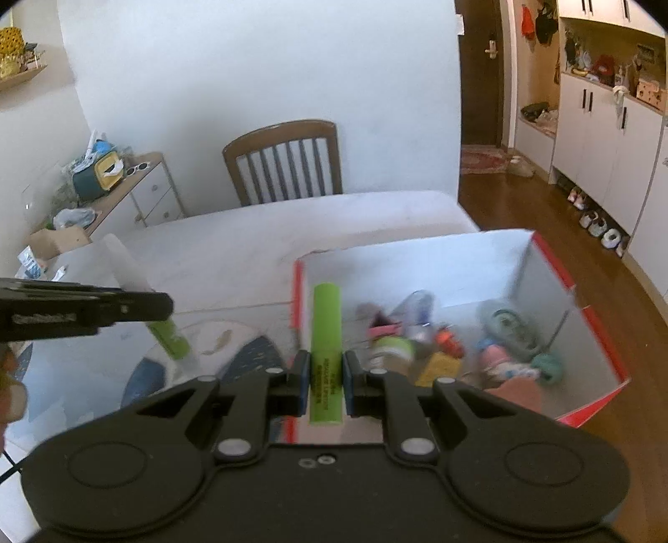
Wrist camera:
Prompt: How much farther away does the surface at [479, 97] sit than the surface at [427, 142]? In cm, please.
Response: Along the optical axis, the surface at [479, 97] is offset behind the surface at [427, 142] by 105.4 cm.

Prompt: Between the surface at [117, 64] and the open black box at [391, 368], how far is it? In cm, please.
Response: I can't see the open black box here.

Prompt: Distance from the surface at [214, 338] to the surface at [94, 328]? In cm, please.
Response: Measured point to point, the surface at [94, 328] and the surface at [214, 338] are 29.6 cm apart.

Prompt: Point to a lime-green highlighter.
Response: [327, 342]

